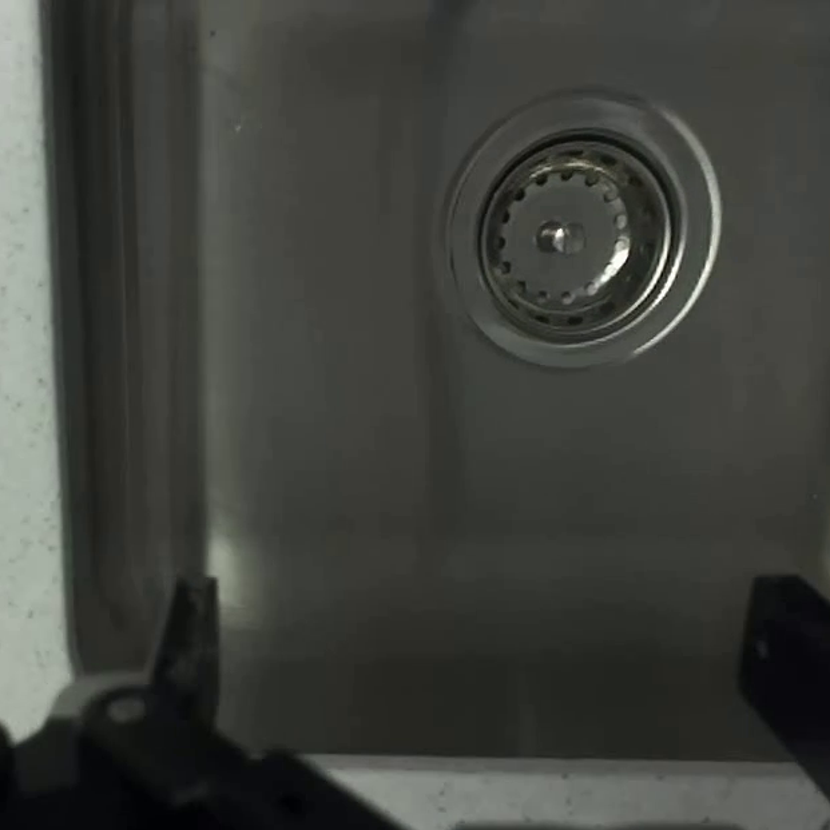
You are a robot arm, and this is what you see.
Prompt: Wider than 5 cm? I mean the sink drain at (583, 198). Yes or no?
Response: yes

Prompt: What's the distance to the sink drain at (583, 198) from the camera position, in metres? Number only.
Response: 0.424

